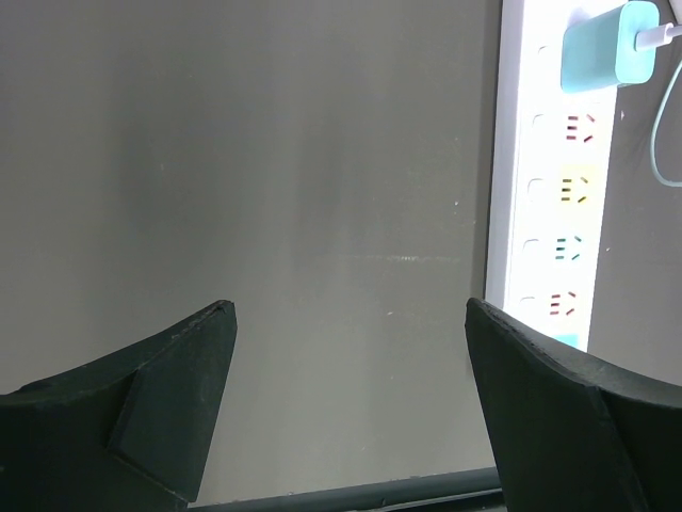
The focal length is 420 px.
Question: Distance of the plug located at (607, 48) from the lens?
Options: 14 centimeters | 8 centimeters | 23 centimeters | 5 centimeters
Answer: 23 centimeters

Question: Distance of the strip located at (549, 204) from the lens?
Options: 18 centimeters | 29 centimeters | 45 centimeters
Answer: 29 centimeters

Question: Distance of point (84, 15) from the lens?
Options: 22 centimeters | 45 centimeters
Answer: 22 centimeters

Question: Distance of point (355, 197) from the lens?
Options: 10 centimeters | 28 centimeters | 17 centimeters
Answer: 28 centimeters

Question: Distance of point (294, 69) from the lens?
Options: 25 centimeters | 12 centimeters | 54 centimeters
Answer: 25 centimeters

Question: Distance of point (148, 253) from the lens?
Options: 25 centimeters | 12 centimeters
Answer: 25 centimeters

